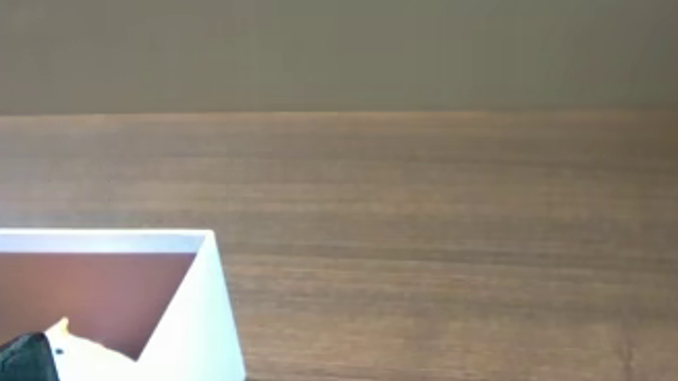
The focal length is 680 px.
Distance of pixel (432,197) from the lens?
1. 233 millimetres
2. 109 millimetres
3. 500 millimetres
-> 3. 500 millimetres
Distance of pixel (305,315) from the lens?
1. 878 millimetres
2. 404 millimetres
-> 2. 404 millimetres
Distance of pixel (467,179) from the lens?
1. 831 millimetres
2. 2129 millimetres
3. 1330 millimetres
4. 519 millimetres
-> 4. 519 millimetres
